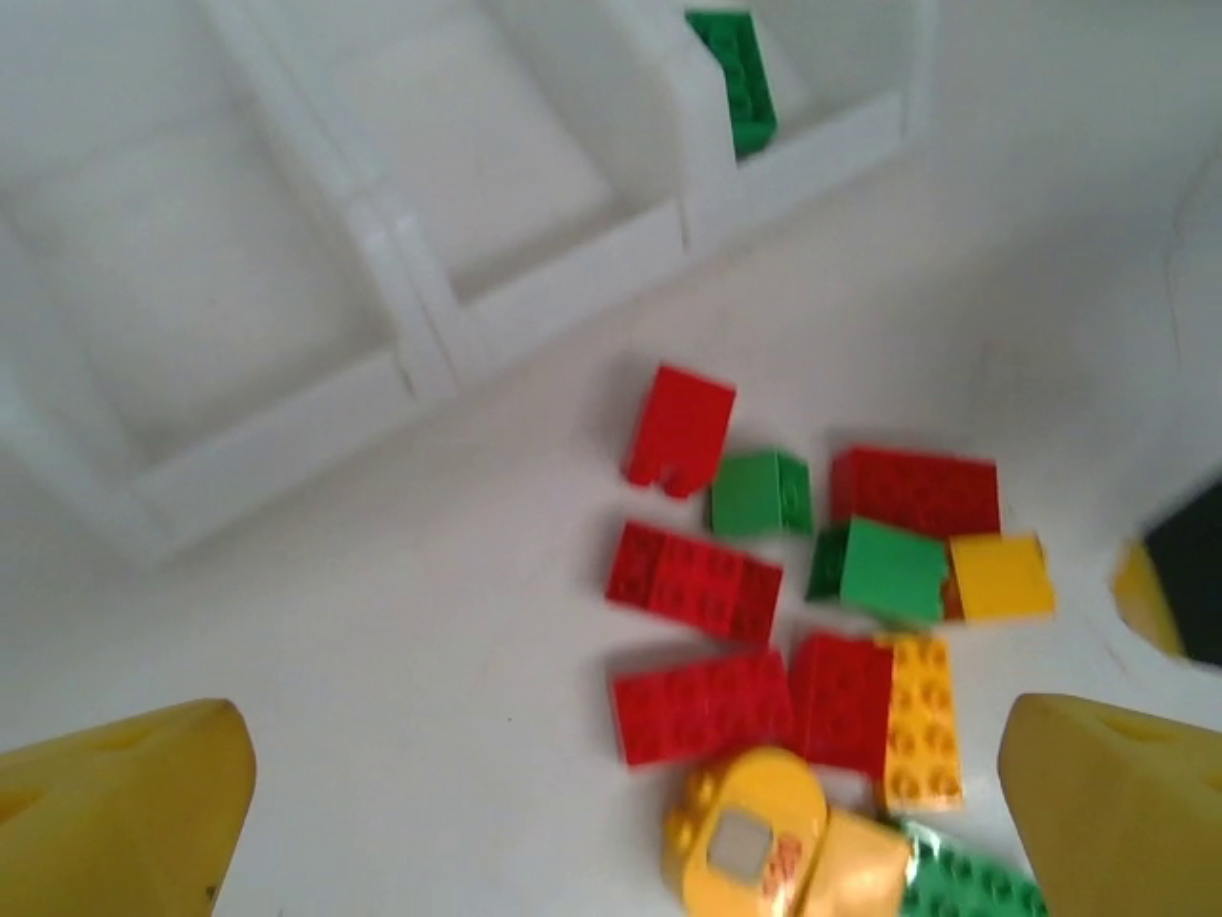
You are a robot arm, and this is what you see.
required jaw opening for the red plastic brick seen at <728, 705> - 1.2 inches
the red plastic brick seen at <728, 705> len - 2.5 inches
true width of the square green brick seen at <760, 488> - 1.6 inches
